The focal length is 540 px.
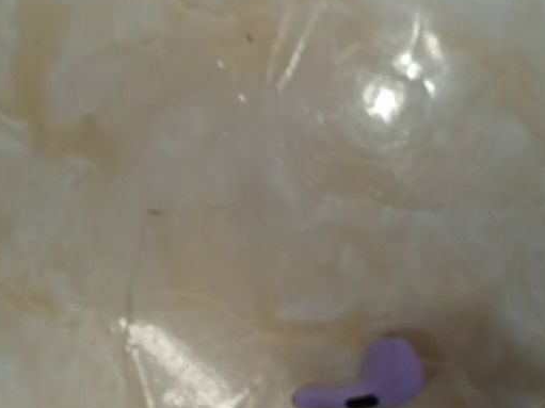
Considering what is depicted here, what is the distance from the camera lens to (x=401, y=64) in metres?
0.14

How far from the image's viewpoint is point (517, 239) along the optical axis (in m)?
0.13

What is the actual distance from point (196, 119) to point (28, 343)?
0.289 ft

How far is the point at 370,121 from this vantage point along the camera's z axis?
0.451 feet

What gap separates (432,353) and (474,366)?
1.1 centimetres

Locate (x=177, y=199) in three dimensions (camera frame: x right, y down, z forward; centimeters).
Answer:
(-2.6, -0.1, 14.9)

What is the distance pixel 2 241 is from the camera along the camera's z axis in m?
0.16

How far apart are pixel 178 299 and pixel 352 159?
2.38 inches

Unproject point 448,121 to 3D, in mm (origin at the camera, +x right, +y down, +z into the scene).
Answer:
(44, -21, 132)

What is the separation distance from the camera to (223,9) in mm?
150

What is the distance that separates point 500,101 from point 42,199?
135mm

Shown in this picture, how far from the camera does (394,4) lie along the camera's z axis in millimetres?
138

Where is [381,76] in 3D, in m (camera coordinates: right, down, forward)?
(0.028, -0.033, 0.138)

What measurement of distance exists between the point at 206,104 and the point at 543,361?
0.363 ft

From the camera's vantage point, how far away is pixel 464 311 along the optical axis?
128 millimetres

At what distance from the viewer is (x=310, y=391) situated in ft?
0.44

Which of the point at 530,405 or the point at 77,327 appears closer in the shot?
the point at 530,405

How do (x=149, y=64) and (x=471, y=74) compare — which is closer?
(x=471, y=74)

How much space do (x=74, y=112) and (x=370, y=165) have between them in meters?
0.09

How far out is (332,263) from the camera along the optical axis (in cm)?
13.7
